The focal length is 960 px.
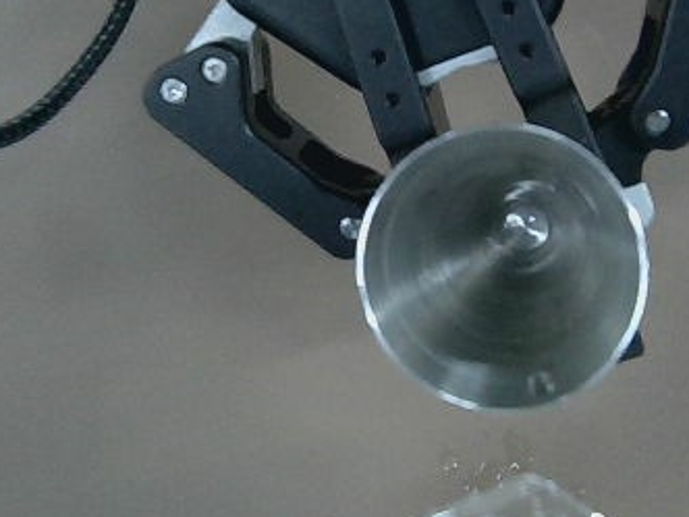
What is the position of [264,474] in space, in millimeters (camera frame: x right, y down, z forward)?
(-27, 74, 341)

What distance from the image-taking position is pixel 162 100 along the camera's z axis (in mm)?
195

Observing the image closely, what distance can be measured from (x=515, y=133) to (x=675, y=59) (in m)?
0.05

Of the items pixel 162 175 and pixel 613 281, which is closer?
pixel 613 281

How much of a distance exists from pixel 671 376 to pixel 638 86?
15.9 cm

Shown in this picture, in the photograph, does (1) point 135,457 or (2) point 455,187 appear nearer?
(2) point 455,187

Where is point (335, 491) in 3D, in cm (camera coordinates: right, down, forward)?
(-0.3, 7.8, 33.4)

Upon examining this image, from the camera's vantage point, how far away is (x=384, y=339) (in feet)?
0.52

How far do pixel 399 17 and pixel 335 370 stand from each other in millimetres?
182

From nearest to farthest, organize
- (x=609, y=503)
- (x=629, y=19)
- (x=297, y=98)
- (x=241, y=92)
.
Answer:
(x=241, y=92), (x=609, y=503), (x=629, y=19), (x=297, y=98)

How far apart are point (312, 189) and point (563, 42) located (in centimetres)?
18.4

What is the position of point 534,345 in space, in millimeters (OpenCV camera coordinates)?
(33, 15, 169)

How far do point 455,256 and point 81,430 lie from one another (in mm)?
223

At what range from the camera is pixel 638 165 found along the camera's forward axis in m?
0.19

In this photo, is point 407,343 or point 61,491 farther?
point 61,491

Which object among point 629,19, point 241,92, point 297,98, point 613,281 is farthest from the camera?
point 297,98

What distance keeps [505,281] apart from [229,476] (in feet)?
0.61

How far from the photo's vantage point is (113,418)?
1.181ft

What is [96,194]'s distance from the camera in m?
0.38

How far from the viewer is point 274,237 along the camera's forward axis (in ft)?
1.18

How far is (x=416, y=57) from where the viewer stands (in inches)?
7.29

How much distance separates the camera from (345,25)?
18.1cm

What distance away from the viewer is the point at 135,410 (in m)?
0.36
